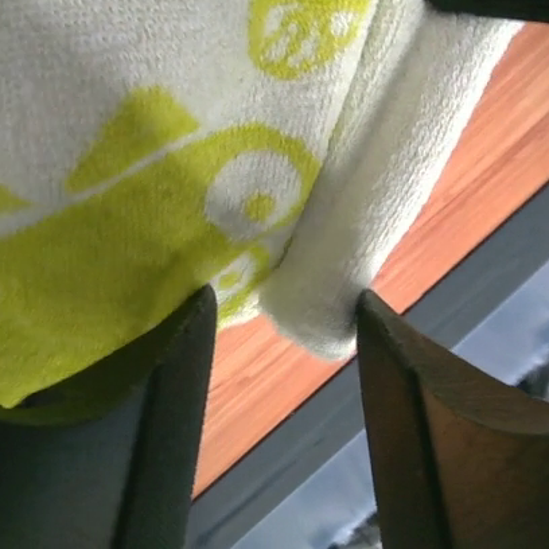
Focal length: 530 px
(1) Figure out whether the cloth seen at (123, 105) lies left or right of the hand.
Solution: Left.
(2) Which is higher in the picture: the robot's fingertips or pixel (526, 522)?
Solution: The robot's fingertips.
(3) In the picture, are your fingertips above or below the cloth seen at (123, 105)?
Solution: Below.
